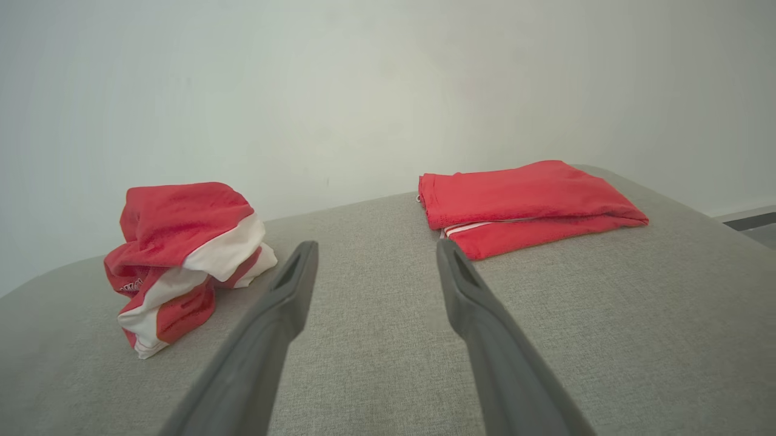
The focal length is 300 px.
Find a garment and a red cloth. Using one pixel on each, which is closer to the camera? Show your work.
Garment: at (192, 252), depth ~ 23.2 cm
Red cloth: at (505, 211), depth ~ 29.6 cm
Depths: 23.2 < 29.6
Closer to the camera: garment
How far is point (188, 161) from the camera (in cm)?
60.1
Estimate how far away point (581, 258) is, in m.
0.26
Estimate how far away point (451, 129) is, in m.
0.58
